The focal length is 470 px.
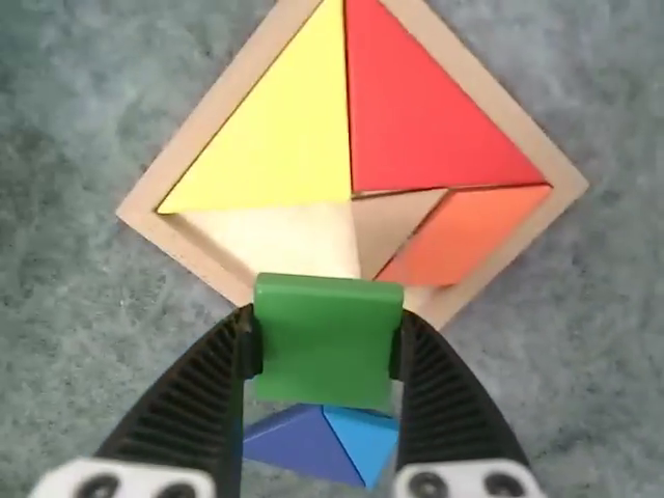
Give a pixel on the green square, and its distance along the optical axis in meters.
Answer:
[327,312], 0.122 meters

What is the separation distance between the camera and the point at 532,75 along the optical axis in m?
0.167

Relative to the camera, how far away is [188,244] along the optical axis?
170 mm

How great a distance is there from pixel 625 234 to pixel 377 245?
9.9cm

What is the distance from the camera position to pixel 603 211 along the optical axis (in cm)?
18.3

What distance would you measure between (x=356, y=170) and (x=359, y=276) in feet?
0.140

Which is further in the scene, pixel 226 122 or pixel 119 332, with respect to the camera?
pixel 119 332

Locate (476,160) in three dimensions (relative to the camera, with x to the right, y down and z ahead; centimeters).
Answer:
(5.3, -2.9, 16.6)

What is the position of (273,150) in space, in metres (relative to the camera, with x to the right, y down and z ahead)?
(-0.018, -0.032, 0.161)

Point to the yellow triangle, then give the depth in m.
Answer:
[275,134], 0.160 m

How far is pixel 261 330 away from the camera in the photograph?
125 millimetres

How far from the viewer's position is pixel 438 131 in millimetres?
162

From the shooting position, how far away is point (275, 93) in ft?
0.511

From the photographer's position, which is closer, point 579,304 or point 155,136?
point 155,136

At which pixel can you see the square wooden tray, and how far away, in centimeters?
[176,241], 16.9 centimeters

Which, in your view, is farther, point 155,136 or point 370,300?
point 155,136

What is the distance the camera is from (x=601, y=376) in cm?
20.5

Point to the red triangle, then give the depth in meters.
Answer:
[415,114], 0.160 meters

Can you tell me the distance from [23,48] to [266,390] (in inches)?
5.47

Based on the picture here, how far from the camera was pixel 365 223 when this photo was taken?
17.4cm

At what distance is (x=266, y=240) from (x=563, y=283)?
0.121m
